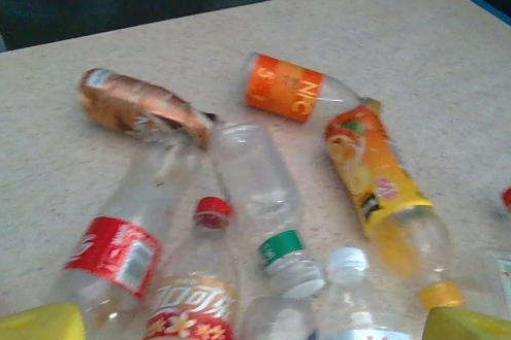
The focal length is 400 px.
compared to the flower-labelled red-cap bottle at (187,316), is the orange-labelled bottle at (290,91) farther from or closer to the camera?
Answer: farther
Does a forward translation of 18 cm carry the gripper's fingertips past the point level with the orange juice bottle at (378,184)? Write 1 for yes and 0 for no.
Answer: 0
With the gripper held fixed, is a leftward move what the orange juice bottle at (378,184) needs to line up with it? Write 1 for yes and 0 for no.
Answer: 1
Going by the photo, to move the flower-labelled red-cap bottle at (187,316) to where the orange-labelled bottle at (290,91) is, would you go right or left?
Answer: right
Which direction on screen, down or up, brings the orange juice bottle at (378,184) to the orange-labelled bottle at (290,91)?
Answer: up
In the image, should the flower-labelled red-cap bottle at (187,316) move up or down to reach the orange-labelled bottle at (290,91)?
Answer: up
